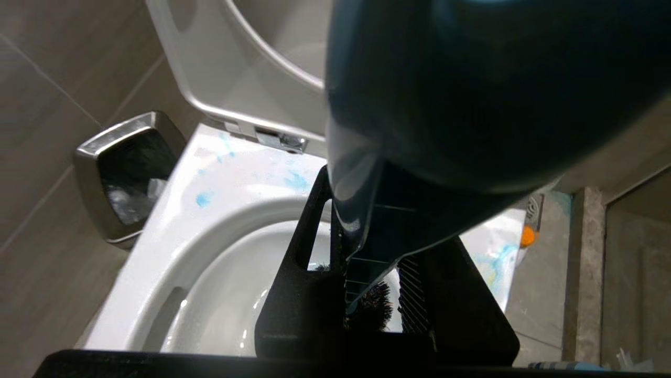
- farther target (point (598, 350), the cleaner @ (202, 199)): Point (598, 350)
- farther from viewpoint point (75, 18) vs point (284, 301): Point (75, 18)
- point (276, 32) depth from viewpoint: 29.1cm
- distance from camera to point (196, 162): 41.1cm
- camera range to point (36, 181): 55.0cm
